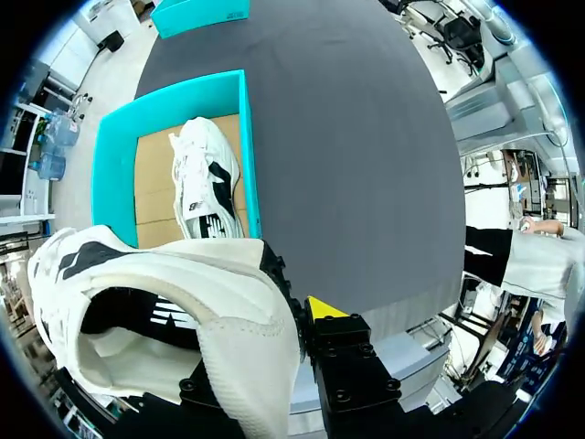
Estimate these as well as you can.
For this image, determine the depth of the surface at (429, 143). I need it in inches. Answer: 16.4 in.
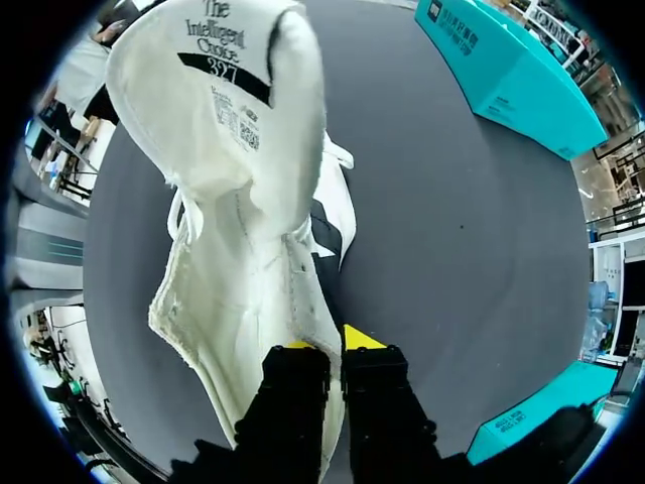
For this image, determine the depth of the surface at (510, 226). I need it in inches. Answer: 7.1 in.
